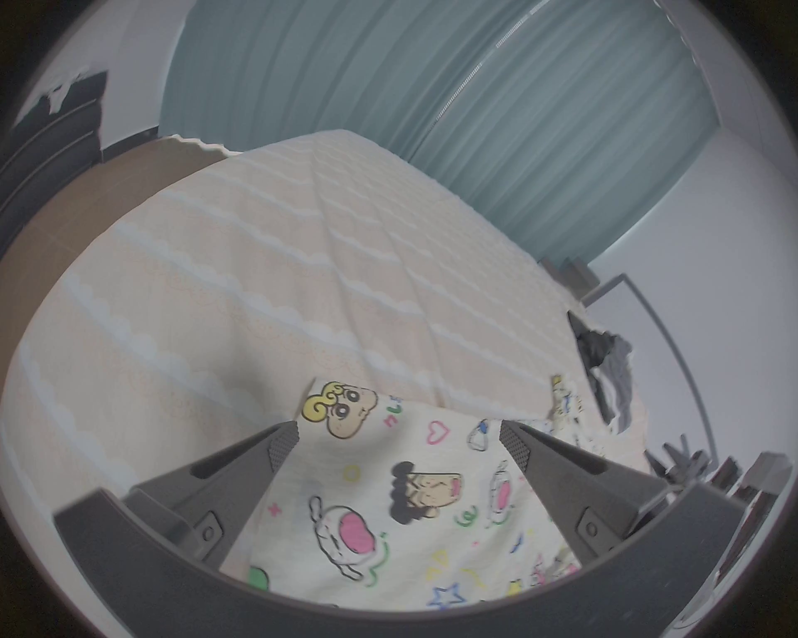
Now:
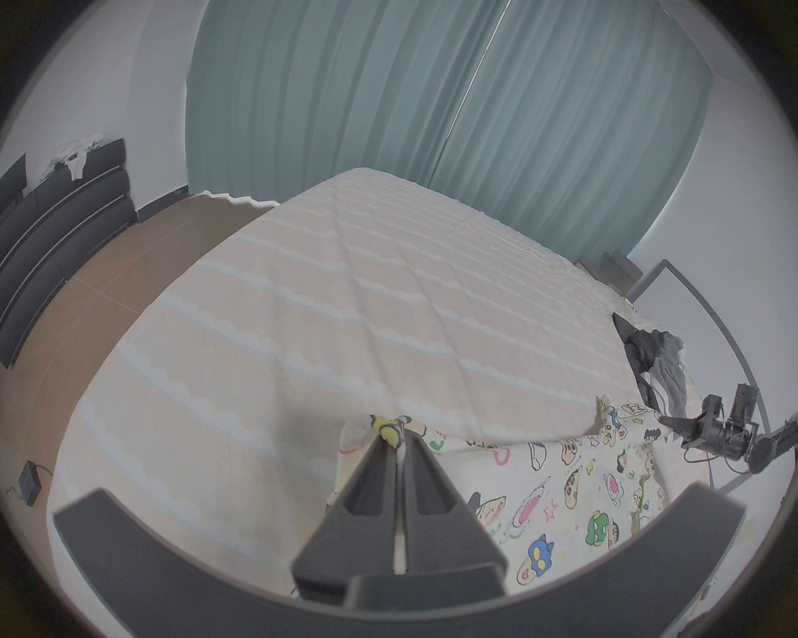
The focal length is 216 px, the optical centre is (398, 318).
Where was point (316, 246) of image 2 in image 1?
[291, 192]
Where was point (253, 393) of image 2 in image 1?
[205, 332]
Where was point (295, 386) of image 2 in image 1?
[255, 327]
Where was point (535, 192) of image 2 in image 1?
[512, 188]
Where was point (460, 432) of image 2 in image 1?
[428, 392]
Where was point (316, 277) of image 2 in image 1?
[287, 220]
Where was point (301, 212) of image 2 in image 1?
[278, 158]
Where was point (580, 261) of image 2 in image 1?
[542, 261]
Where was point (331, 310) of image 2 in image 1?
[301, 255]
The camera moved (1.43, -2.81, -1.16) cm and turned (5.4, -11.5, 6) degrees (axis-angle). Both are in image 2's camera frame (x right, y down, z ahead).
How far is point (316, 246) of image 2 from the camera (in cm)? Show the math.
Same point in image 1: (291, 192)
Lens distortion: too large to triangulate
Depth by eye: about 32.0 cm
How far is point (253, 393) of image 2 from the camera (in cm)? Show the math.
Same point in image 1: (205, 332)
Lens distortion: too large to triangulate
Depth by eye: about 15.5 cm
